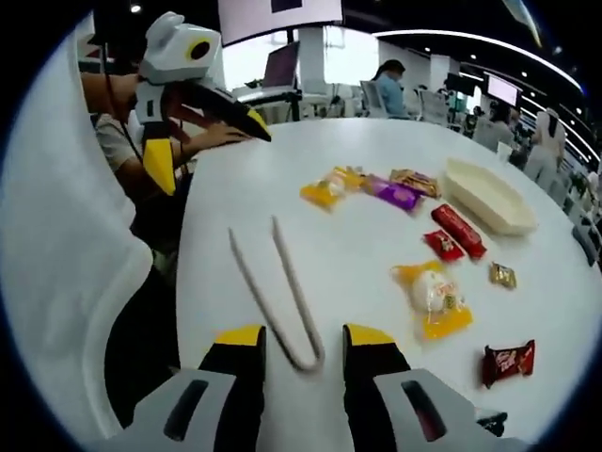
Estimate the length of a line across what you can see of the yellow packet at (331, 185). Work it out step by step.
Real span ≈ 3.4 cm
Opposite edges: (324, 176), (341, 198)
Apparent span = √((341 - 324)² + (198 - 176)²) = 28 px
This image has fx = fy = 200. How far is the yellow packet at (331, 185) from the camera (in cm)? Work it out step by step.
Distance from the camera = focal length · real span / apparent span = 200 · 3.4 / 28 = 24.3 cm
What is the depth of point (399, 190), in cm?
22.6
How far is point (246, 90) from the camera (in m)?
2.111
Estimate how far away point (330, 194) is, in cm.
22.7
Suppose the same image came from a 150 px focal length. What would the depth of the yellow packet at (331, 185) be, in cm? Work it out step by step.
Distance from the camera = focal length · real span / apparent span = 150 · 3.4 / 28 = 18.2 cm
